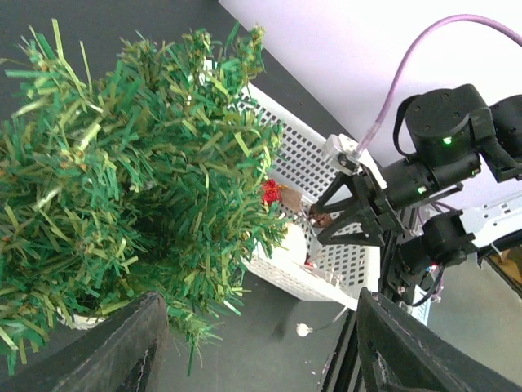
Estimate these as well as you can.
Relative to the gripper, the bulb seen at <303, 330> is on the right.
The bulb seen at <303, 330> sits 449 mm from the camera.
